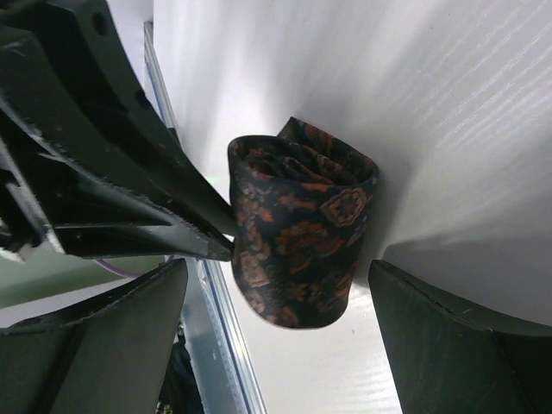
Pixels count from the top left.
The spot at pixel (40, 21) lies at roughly 0.117 metres from the camera.
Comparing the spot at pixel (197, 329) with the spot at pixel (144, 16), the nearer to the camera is the spot at pixel (144, 16).
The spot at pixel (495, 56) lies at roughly 0.107 metres from the camera.
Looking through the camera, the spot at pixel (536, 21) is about 0.096 metres away.
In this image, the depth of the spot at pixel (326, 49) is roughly 0.176 metres.
